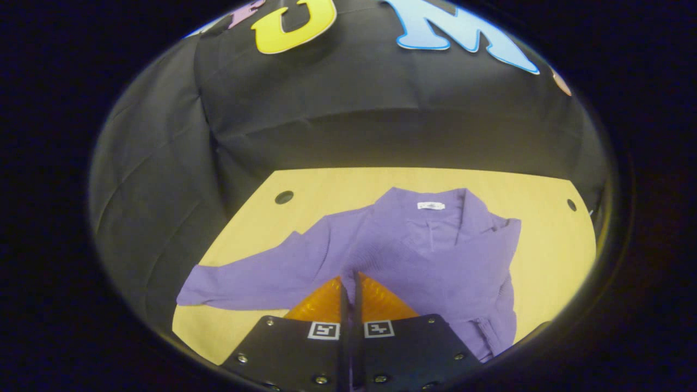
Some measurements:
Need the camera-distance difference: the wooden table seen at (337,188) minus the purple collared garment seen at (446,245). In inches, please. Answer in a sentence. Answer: The wooden table seen at (337,188) sits 7.2 in further back.
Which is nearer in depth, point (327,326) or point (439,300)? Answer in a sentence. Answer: Pretty sure it's point (327,326).
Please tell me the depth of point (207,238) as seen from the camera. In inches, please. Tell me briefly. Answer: Maybe 23.6 in.
